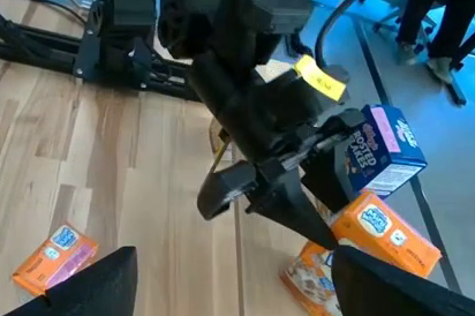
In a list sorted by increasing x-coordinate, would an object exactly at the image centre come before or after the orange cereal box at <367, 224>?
before
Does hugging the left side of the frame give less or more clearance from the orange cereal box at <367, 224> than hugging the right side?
more
